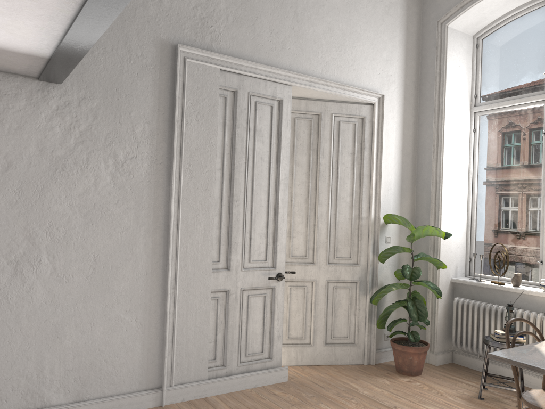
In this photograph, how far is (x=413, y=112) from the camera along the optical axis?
5.46 metres

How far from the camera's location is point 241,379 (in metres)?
4.20

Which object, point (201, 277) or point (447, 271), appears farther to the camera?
point (447, 271)

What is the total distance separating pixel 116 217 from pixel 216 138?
3.55 feet

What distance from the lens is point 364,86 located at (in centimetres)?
503

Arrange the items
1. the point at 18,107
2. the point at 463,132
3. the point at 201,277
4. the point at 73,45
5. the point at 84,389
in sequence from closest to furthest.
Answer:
1. the point at 73,45
2. the point at 18,107
3. the point at 84,389
4. the point at 201,277
5. the point at 463,132

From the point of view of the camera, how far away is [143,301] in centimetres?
374

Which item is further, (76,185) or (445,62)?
(445,62)

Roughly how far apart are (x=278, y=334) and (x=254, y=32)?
9.18 feet

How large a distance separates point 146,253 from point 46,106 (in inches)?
51.2

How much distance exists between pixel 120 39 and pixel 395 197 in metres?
3.27

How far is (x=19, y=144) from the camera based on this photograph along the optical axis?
3249 mm

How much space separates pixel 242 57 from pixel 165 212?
155cm

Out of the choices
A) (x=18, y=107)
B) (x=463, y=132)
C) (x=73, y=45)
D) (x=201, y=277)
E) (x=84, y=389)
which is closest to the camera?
(x=73, y=45)

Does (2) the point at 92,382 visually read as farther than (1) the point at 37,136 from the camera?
Yes

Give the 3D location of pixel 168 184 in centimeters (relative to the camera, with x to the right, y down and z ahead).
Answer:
(-85, -20, 384)

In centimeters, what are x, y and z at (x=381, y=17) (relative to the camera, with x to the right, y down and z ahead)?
(119, -209, 516)

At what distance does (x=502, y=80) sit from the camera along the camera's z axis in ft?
17.0

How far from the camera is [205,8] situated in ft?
13.2

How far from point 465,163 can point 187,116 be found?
329 cm

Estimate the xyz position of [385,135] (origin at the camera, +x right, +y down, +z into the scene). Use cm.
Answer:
(125, -81, 521)

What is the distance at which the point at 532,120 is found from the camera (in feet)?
16.1

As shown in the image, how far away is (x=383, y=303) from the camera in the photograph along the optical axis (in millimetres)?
5220
